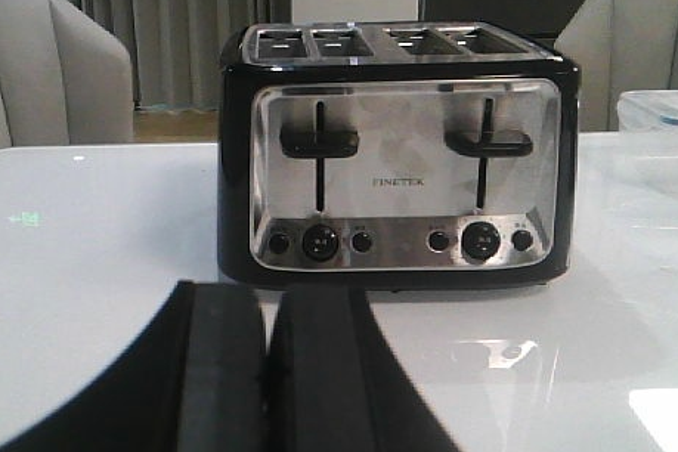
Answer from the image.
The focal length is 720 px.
Question: Give me the width of the black toaster located at [399, 154], please. A rough figure will do. Don't use digits.
Answer: twenty-five centimetres

Question: How far away from the viewer does the black toaster located at [399, 154] sit? A rough figure will do. Don't use digits.
Answer: fifty-one centimetres

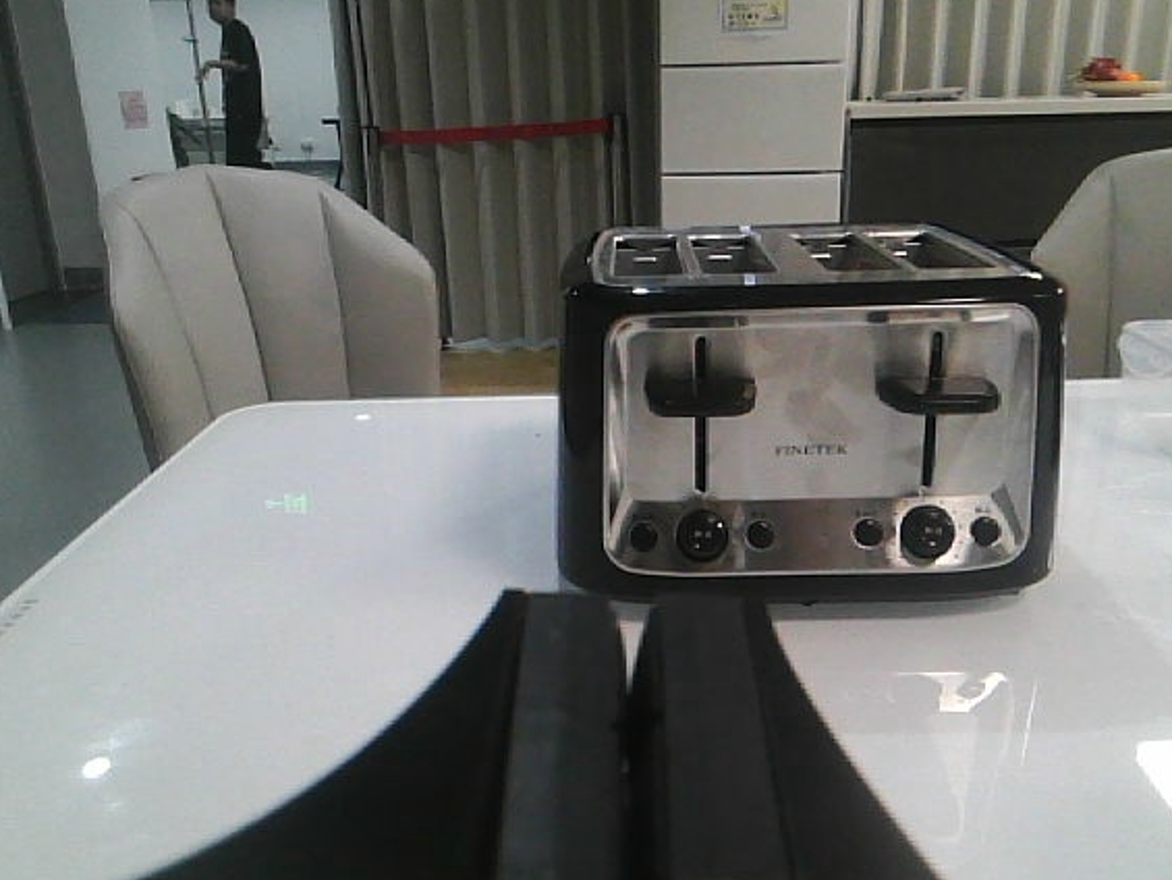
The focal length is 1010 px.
Question: How far away from the viewer does the black toaster located at [810, 411] sit? A rough figure will do. Don't use digits.
Answer: fifty-one centimetres

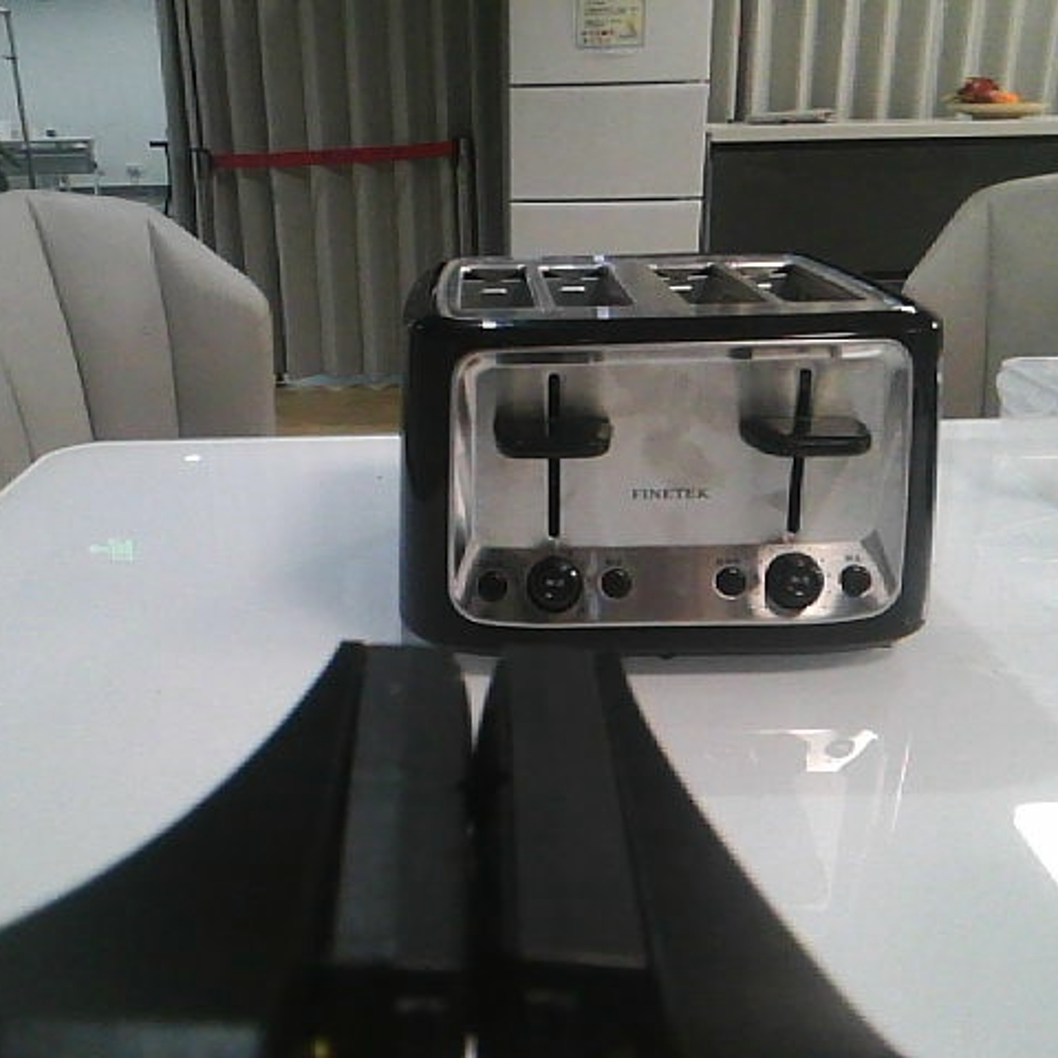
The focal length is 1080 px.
Question: How far away from the viewer does the black toaster located at [671, 452] sit? A rough figure will do. Don't use digits.
Answer: fifty-one centimetres

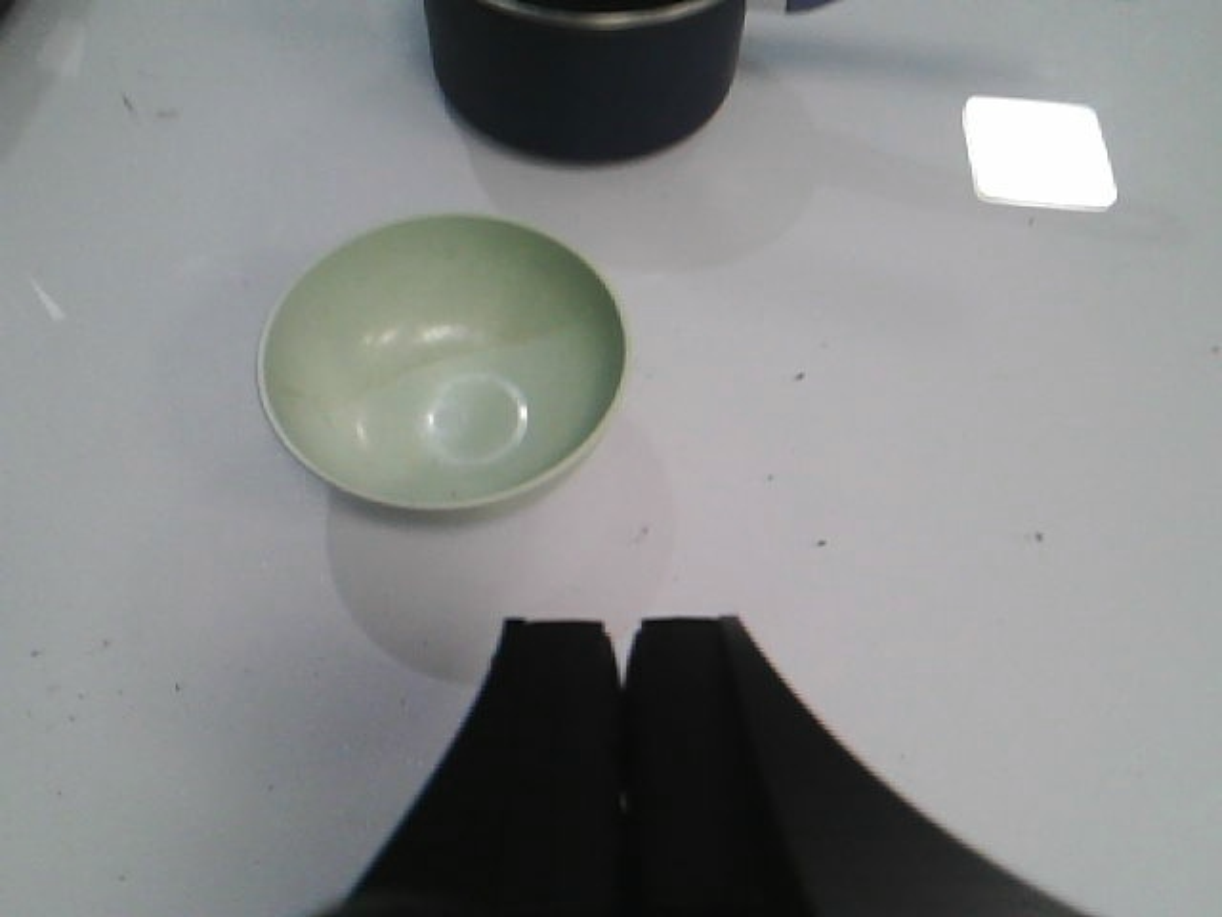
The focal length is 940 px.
Question: How far away from the viewer does the green bowl located at [443, 362] sit? A rough figure will do. Don't use digits.
Answer: forty-one centimetres

